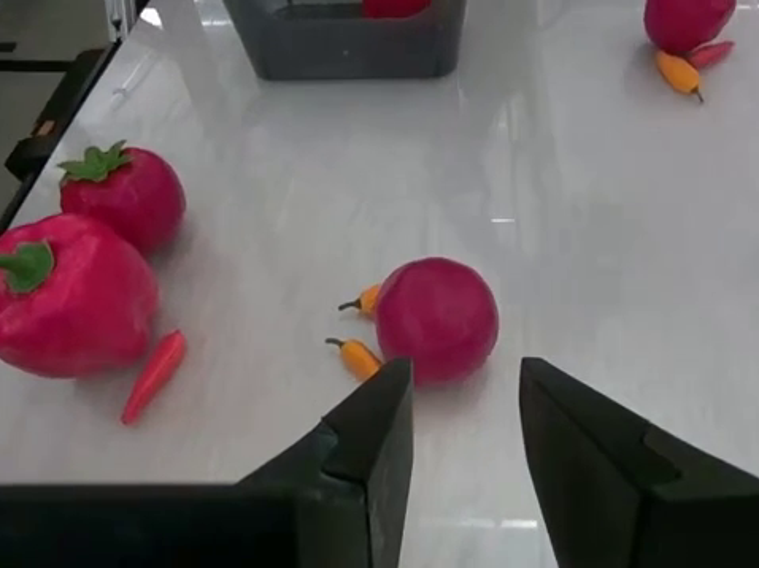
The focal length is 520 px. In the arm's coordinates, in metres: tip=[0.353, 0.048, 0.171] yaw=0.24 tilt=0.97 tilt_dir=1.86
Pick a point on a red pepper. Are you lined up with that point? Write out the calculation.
Red pepper: at (64, 292)
Going straight down, the gripper lands at: (470, 530)
Gap right in the picture: about -0.187 m
Gap up in the picture: about 0.090 m
Picture right, in the arm's axes = (cos(yaw), sin(yaw)) = (cos(0.24), sin(0.24)) = (0.971, 0.238)
Picture up, in the arm's axes = (-sin(yaw), cos(yaw)) = (-0.238, 0.971)
Move = gap right * picture right + gap up * picture up = -0.187 * (0.971, 0.238) + 0.090 * (-0.238, 0.971) = (-0.203, 0.043) m
New position = tip + move = (0.353, 0.048) + (-0.203, 0.043) = (0.150, 0.091) m
Length of the move = sqrt((-0.203)^2 + 0.043^2) = 0.208 m
Lined up (within 0.02 m)? 0.208 >= 0.02, so no
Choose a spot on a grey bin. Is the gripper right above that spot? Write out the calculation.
Grey bin: at (315, 40)
Going straight down, the gripper lands at: (470, 530)
Gap right in the picture: about -0.106 m
Gap up in the picture: about 0.350 m
Picture right, in the arm's axes = (cos(yaw), sin(yaw)) = (cos(0.24), sin(0.24)) = (0.971, 0.238)
Picture up, in the arm's axes = (-sin(yaw), cos(yaw)) = (-0.238, 0.971)
Move = gap right * picture right + gap up * picture up = -0.106 * (0.971, 0.238) + 0.350 * (-0.238, 0.971) = (-0.186, 0.315) m
New position = tip + move = (0.353, 0.048) + (-0.186, 0.315) = (0.167, 0.363) m
Length of the move = sqrt((-0.186)^2 + 0.315^2) = 0.366 m
Lined up (within 0.02 m)? 0.366 >= 0.02, so no
